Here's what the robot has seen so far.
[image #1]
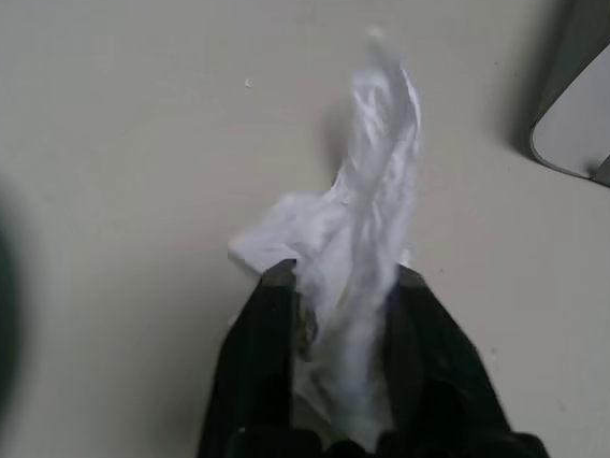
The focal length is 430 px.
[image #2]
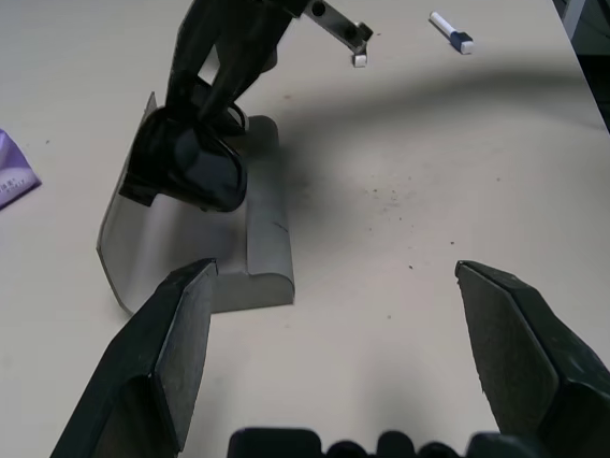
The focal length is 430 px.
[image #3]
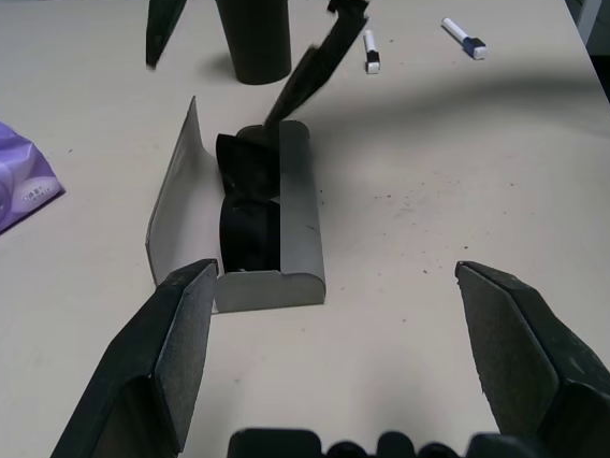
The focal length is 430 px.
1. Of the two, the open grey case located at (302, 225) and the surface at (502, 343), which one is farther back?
the open grey case located at (302, 225)
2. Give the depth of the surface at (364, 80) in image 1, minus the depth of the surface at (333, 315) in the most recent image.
-88 mm
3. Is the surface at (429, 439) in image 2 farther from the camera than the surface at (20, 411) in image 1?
yes
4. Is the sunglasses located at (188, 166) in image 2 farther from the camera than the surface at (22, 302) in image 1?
yes
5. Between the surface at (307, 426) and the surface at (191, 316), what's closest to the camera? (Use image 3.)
the surface at (191, 316)
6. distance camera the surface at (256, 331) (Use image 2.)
200 mm
